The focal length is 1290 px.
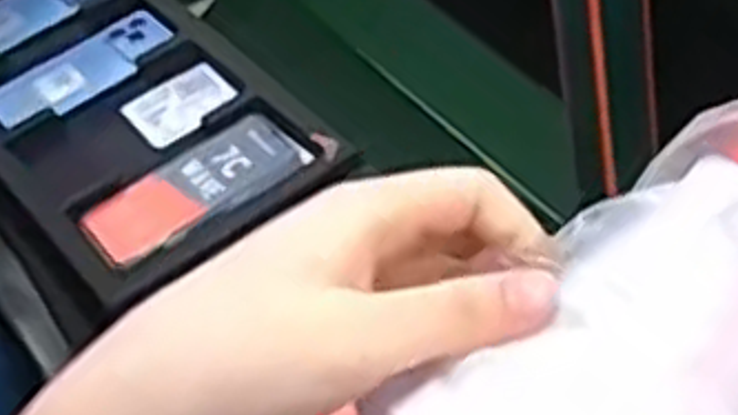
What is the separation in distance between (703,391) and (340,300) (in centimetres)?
10.0

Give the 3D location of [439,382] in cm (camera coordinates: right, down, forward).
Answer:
(1.9, 4.5, 33.8)

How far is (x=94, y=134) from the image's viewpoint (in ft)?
3.744

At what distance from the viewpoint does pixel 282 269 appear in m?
0.340

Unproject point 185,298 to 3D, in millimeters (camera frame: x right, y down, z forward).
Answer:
(-46, 23, 340)

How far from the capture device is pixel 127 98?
1168 mm

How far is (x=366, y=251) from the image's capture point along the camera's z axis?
1.140 ft

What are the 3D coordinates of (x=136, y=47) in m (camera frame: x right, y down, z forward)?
(-0.209, -0.146, 1.222)

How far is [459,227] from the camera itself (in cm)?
36.7

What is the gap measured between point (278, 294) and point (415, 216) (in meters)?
0.045

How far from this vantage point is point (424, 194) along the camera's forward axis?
0.358 m

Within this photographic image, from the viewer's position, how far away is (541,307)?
13.46 inches

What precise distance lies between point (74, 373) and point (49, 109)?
2.844 ft

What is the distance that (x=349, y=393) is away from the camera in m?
0.335

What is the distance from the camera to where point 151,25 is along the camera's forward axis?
123.6 centimetres

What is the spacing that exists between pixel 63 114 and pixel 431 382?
0.880m
